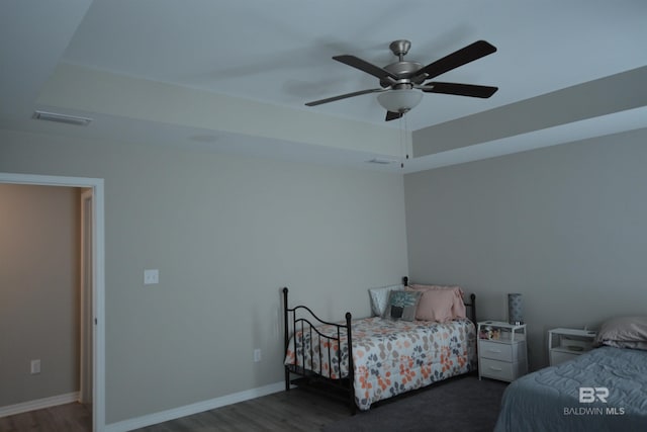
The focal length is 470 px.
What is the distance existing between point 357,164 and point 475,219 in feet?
4.68

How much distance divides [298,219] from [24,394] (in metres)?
2.97

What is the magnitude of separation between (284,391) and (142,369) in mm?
1398

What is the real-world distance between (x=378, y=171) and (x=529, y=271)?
2000 millimetres

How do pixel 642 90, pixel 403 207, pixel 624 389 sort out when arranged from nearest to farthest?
1. pixel 624 389
2. pixel 642 90
3. pixel 403 207

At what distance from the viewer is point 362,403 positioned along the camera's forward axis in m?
3.83

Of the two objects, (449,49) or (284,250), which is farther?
(284,250)

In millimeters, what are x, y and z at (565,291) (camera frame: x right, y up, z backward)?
(2265, -709, -4406)

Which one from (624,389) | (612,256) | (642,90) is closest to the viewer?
(624,389)

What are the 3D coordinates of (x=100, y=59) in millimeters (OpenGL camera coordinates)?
(-1388, 975, -2932)

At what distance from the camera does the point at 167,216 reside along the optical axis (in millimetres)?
4008

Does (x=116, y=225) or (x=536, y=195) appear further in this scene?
(x=536, y=195)

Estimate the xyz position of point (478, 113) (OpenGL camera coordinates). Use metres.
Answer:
(1.43, 0.94, -4.34)

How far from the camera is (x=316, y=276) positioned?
4934 millimetres

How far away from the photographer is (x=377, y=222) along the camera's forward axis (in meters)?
5.59

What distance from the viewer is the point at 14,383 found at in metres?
4.23

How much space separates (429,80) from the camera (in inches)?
126

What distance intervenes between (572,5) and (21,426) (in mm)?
4951

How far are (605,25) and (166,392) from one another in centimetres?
405

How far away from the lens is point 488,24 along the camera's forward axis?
265 cm

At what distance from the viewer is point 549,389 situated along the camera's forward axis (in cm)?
277

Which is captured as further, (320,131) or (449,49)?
(320,131)

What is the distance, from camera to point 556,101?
3.79 metres
